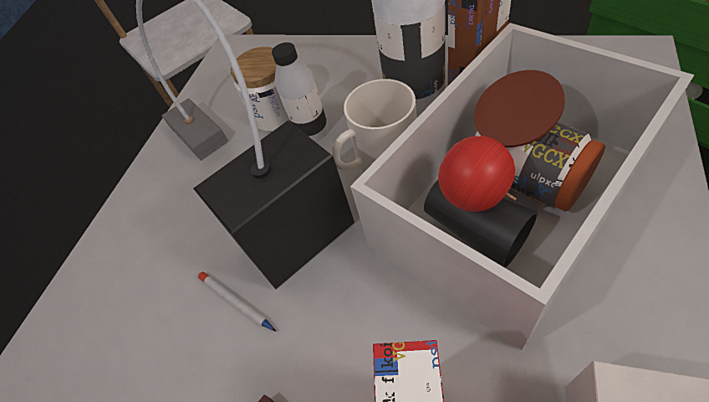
[INFO] the coaster at (520,108) depth value: 0.45 m
[INFO] the mug at (374,112) depth (from camera): 0.58 m
[INFO] the spot at (69,169)/the pen at (235,301) farther from lens: the spot at (69,169)
